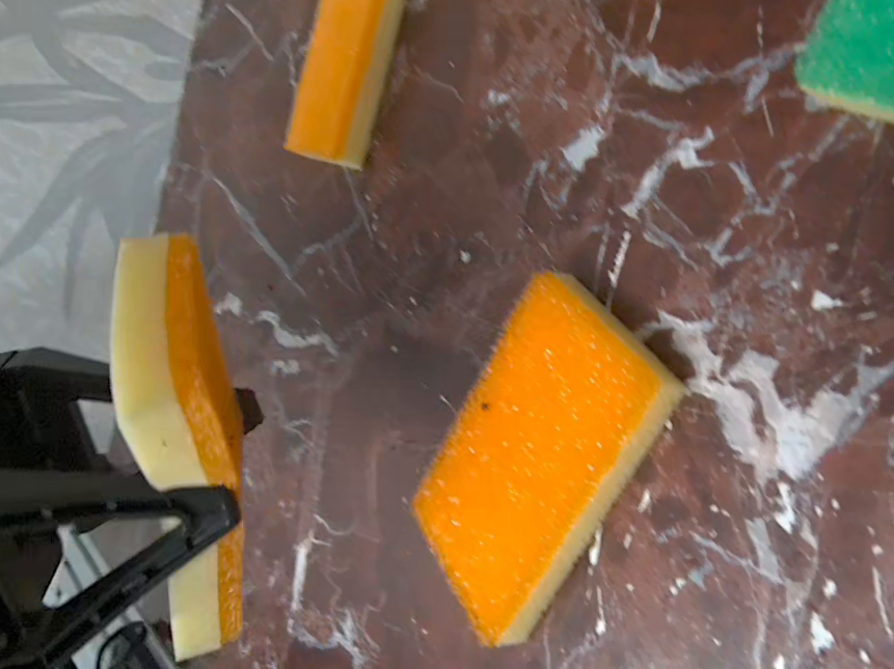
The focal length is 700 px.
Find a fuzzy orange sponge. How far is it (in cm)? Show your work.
Pixel: (569, 405)
Endpoints: (450, 583), (617, 322)
Span in pixels = sqrt((617 - 450)^2 + (583 - 322)^2) = 310 px
Real span ≈ 11.7 cm
Distance from the camera = focal length * real span / span in pixels = 700 * 11.7 / 310 = 26.4 cm
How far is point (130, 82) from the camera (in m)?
0.70
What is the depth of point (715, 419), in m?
0.23
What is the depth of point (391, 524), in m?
0.34
